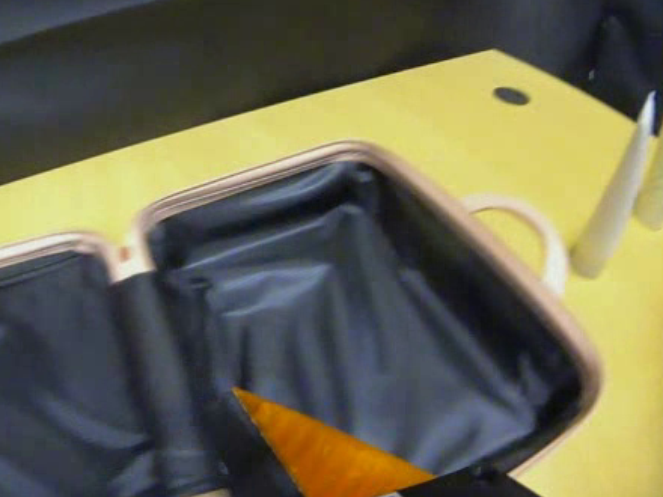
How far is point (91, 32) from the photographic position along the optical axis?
39.3 centimetres

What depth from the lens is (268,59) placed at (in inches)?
20.91

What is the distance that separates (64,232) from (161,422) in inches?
7.07

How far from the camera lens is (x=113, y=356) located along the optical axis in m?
0.255

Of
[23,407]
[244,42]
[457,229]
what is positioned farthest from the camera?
[244,42]

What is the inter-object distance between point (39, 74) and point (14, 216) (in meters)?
0.174

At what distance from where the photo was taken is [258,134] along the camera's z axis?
531 mm

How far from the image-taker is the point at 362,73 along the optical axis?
62.1cm

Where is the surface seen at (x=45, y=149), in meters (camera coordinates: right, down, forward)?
(-0.310, -0.125, 0.453)

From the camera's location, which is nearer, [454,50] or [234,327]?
[234,327]

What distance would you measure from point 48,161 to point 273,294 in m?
0.334

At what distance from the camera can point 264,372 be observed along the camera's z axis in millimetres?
291

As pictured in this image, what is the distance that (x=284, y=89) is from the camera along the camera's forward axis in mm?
571

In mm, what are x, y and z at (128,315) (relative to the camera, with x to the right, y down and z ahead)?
(-113, 45, 256)

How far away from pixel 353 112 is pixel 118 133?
0.285 meters

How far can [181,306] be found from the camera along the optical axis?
1.056ft

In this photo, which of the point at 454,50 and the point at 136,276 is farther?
the point at 454,50
